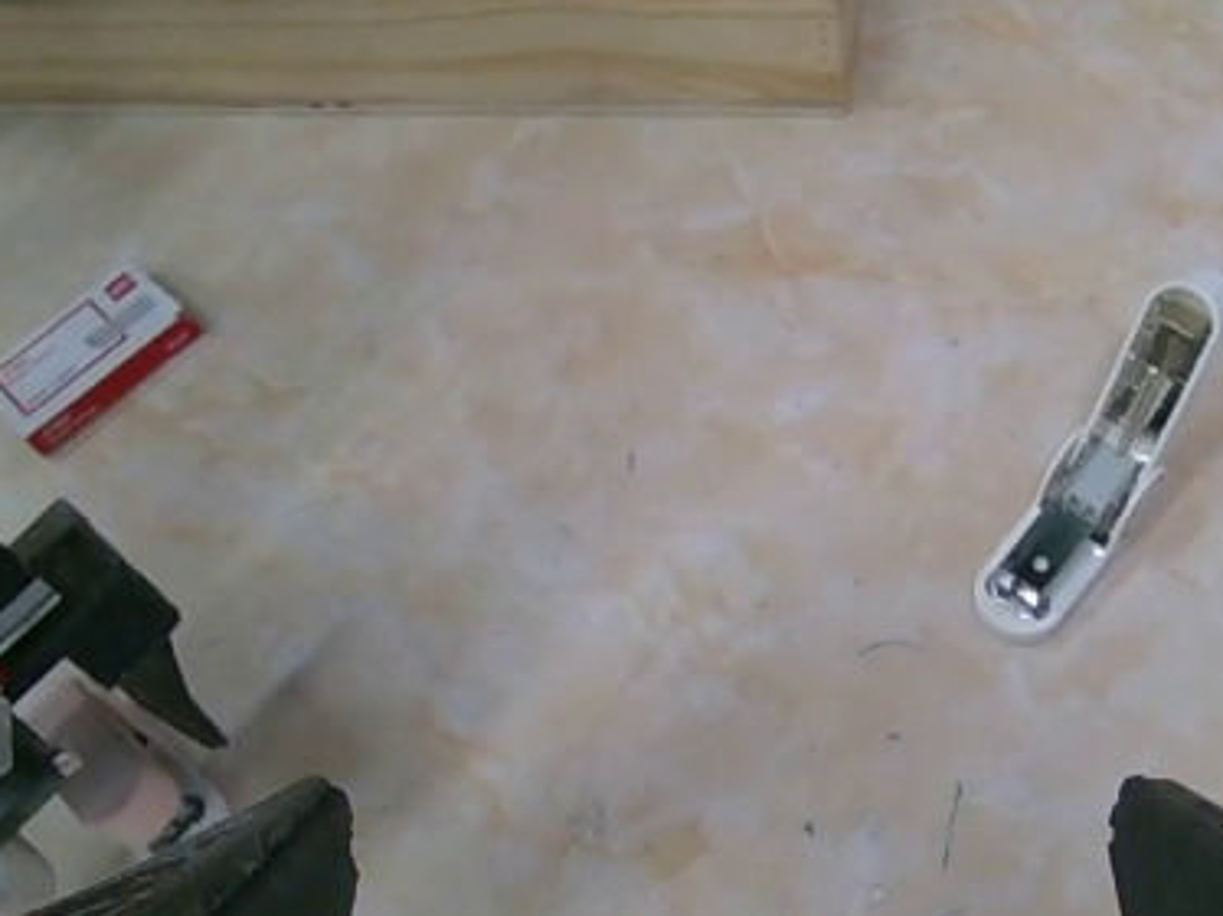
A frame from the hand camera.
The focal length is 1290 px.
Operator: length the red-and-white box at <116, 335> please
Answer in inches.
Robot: My estimate is 2.7 inches.
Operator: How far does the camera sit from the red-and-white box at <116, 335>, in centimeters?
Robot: I'd say 43.4 centimeters.
